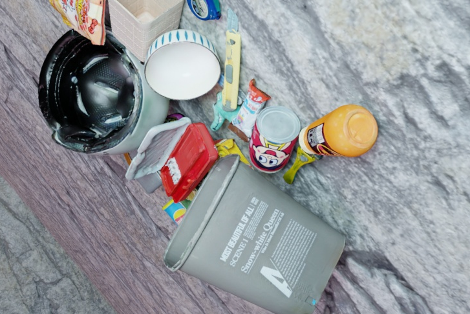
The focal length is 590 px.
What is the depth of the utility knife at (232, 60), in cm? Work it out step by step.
Opposite edges: (235, 13), (229, 111)
Real size across the line of sight ≈ 14.6 cm
Size in the image = √((235 - 229)² + (111 - 13)²) = 98 px
Depth = focal length × real size / size in the image = 590 × 14.6 / 98 = 87.9 cm
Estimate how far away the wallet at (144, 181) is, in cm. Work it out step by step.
Opposite edges: (125, 153), (157, 189)
Real size across the line of sight ≈ 9.8 cm
Size in the image = √((157 - 125)² + (189 - 153)²) = 48 px
Depth = focal length × real size / size in the image = 590 × 9.8 / 48 = 120.5 cm
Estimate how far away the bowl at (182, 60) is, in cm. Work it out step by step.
Opposite edges: (144, 67), (220, 67)
Real size across the line of sight ≈ 11.7 cm
Size in the image = 220 - 144 = 76 px
Depth = focal length × real size / size in the image = 590 × 11.7 / 76 = 90.8 cm
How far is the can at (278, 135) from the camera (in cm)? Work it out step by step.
Opposite edges: (273, 106), (273, 173)
Real size across the line of sight ≈ 10.0 cm
Size in the image = 173 - 106 = 67 px
Depth = focal length × real size / size in the image = 590 × 10.0 / 67 = 88.1 cm
